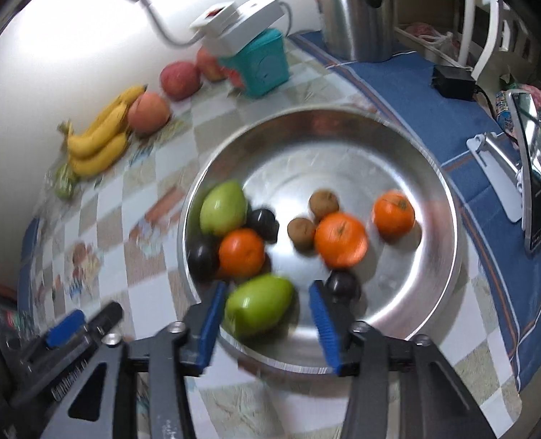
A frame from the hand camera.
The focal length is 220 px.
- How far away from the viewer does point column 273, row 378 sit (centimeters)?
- 14.5 centimetres.
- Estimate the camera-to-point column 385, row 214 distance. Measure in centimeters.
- 14.9 centimetres.
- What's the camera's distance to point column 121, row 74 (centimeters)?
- 29.5 centimetres.
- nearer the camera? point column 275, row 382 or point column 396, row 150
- Point column 275, row 382.
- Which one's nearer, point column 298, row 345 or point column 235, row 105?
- Point column 298, row 345.
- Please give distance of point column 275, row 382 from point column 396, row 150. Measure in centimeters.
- 22.9 centimetres.
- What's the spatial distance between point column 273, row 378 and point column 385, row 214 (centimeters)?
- 15.7 centimetres.
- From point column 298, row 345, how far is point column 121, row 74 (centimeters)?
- 52.6 centimetres.
